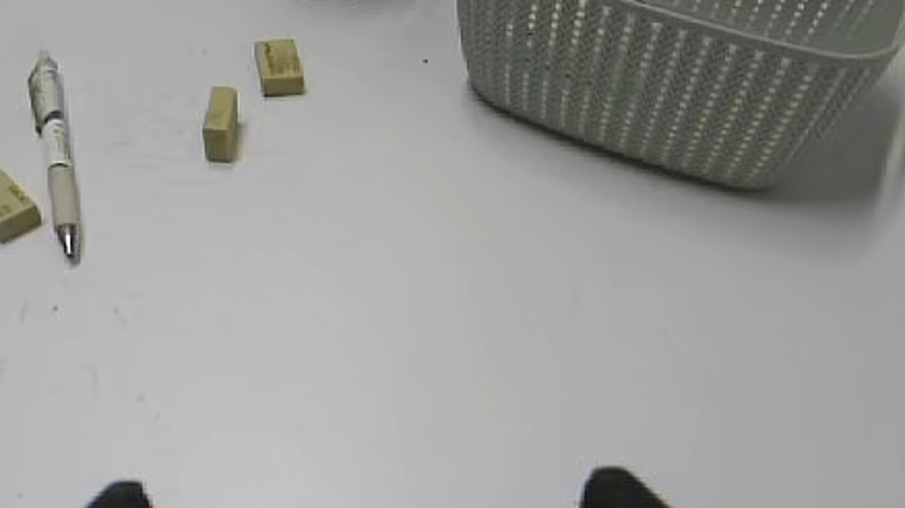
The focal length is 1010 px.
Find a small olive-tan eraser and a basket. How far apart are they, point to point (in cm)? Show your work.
Small olive-tan eraser: pixel (220, 124), depth ≈ 47.7 cm
Basket: pixel (693, 27), depth ≈ 42.4 cm
Offset across the image ≈ 20.7 cm
Depth offset = 47.7 - 42.4 = 5.3 cm
Straight-line distance = sqrt(offset across the image^2 + depth offset^2) = sqrt(20.7^2 + 5.3^2) = 21.4 cm
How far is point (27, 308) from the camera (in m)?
0.428
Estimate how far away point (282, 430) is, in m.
0.395
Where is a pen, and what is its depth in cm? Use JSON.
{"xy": [44, 79], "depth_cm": 50.9}
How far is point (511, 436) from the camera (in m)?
0.397
